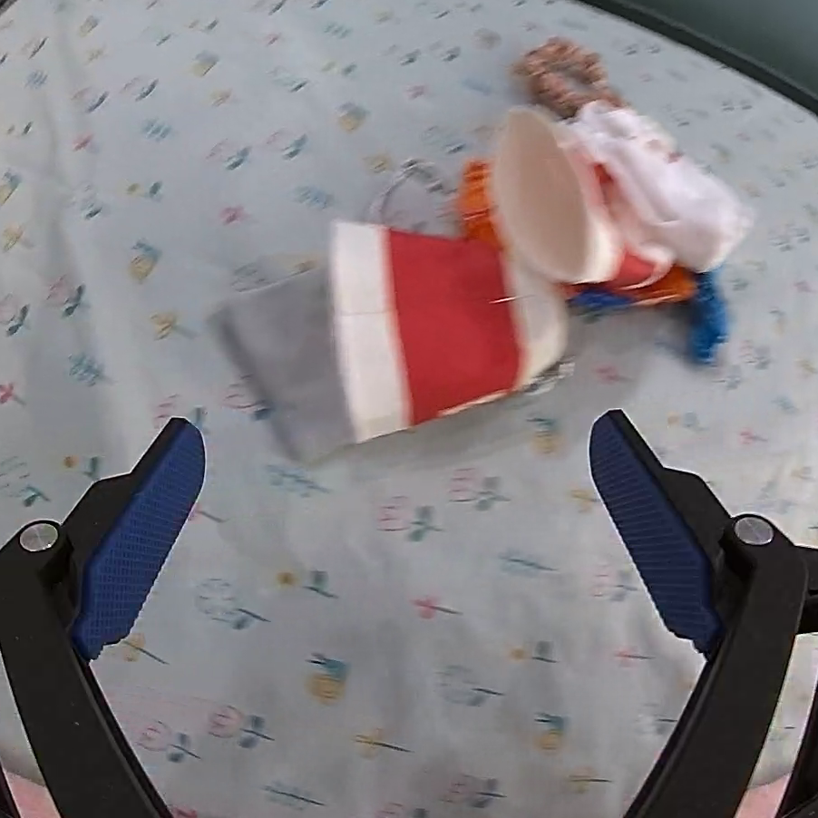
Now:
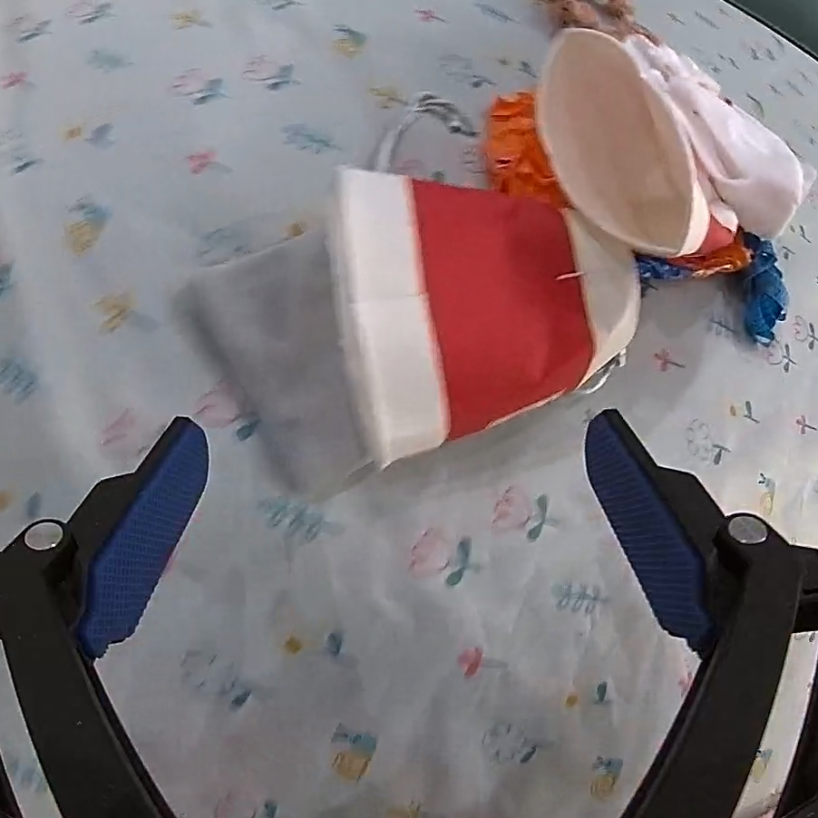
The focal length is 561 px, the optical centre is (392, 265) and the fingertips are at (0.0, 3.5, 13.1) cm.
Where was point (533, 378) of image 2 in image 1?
[475, 380]
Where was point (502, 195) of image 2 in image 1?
[466, 239]
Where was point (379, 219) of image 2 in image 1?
[359, 257]
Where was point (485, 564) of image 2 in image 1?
[442, 528]
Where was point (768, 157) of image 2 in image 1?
[699, 201]
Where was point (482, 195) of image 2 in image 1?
[440, 240]
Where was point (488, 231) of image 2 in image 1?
[441, 267]
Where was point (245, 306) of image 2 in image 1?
[264, 322]
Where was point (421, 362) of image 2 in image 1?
[389, 365]
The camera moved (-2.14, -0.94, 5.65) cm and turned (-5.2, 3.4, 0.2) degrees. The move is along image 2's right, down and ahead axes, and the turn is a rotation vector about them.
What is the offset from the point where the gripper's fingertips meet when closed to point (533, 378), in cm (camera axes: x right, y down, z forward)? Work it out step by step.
Match in image 1: (475, 380)
Lens distortion: small
Corrected for the turn = (475, 380) rotated by (5.2, -3.4, -0.2) degrees = (441, 327)
Parallax in x = 441 − 533 = -92 px
Pixels from centre = 441 − 392 = 49 px
Depth = (focal length × move right − pixels from centre × move ahead) ÷ parallax = (561 × (-2.14) − 49 × 5.65) ÷ (-92) = (-1200.54 − 276.85) ÷ (-92) = -1477.39 ÷ (-92) = 16.1 cm
Right of the camera ≈ 4.2 cm
Down from the camera ≈ 3.4 cm
From the fingertips = (right, down, depth) − fingertips = (4.2, 3.4, 16.1) − (0.0, 3.5, 13.1) = (4.2, -0.1, 3.0) cm
Between the fingers? no
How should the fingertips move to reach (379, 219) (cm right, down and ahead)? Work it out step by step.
Match in image 1: (359, 257)
Lens distortion: small
Corrected for the turn = (359, 257) rotated by (5.2, -3.4, -0.2) degrees = (325, 206)
Parallax in x = 325 − 379 = -54 px
Pixels from centre = 325 − 392 = -67 px
Depth = (focal length × move right − pixels from centre × move ahead) ÷ parallax = (561 × (-2.14) − (-67) × 5.65) ÷ (-54) = (-1200.54 − (-378.55)) ÷ (-54) = -821.99 ÷ (-54) = 15.2 cm
Right of the camera = (x − centre x) × depth ÷ focal length = (379 − 392) × 15.2 ÷ 561 = -0.4 cm
Down from the camera = (y − centre y) × depth ÷ focal length = (219 − 265) × 15.2 ÷ 561 = -1.2 cm
From the fingertips = (right, down, depth) − fingertips = (-0.4, -1.2, 15.2) − (0.0, 3.5, 13.1) = (-0.4, -4.7, 2.1) cm
Between the fingers? no
